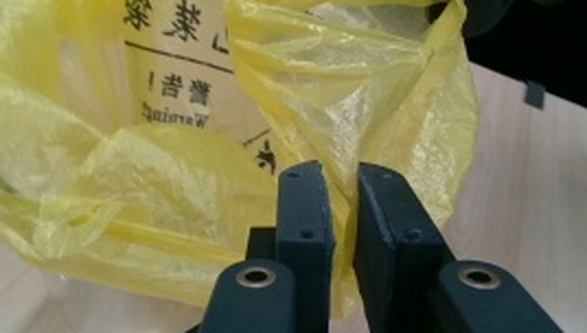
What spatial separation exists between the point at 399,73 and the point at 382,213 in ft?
0.25

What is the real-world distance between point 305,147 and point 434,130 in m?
0.05

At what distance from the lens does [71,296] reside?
0.27 meters

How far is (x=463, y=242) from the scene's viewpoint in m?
0.35

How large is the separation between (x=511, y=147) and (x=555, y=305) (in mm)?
162

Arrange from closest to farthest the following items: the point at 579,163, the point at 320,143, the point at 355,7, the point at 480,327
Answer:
the point at 480,327, the point at 320,143, the point at 355,7, the point at 579,163

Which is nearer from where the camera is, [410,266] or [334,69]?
[410,266]

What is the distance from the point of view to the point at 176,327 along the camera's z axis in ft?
0.88

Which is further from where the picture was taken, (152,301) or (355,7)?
(152,301)

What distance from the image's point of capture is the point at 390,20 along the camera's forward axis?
17.7cm

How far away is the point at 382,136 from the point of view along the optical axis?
0.14m

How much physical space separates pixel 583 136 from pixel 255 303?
51.1 centimetres

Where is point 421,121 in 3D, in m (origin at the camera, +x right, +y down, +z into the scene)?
(0.041, -0.015, 0.154)

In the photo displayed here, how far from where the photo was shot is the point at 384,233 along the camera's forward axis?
7.9 centimetres

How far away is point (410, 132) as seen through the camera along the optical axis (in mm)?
150

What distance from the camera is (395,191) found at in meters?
0.09

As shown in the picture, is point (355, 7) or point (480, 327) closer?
point (480, 327)

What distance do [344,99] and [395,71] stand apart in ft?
0.08

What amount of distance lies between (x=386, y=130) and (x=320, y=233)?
73mm

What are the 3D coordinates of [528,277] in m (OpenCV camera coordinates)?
(0.171, 0.080, 0.341)

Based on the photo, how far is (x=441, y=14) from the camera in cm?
18.0

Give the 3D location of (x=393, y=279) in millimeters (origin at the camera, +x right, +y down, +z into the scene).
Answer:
(16, 18, 76)

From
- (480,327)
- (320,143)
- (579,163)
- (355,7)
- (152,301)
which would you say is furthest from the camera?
(579,163)
